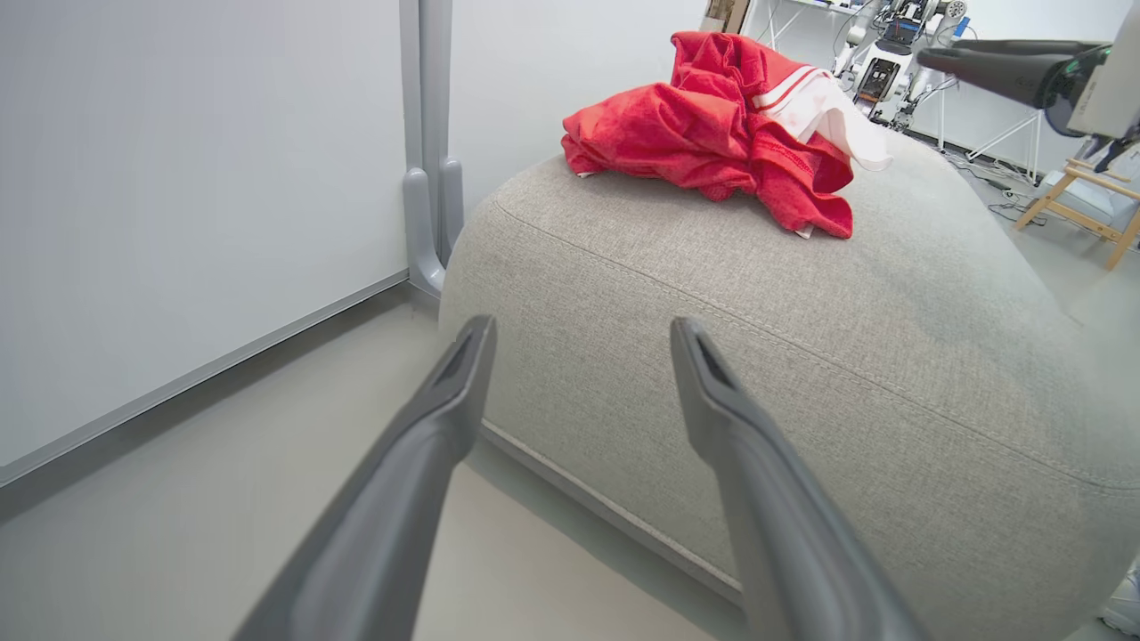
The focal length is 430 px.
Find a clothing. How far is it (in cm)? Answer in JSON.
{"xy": [706, 130], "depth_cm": 32.7}
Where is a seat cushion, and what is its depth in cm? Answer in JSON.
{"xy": [896, 336], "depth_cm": 28.0}
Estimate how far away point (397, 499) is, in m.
0.061
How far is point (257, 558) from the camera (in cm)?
39.9
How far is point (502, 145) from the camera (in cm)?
75.7
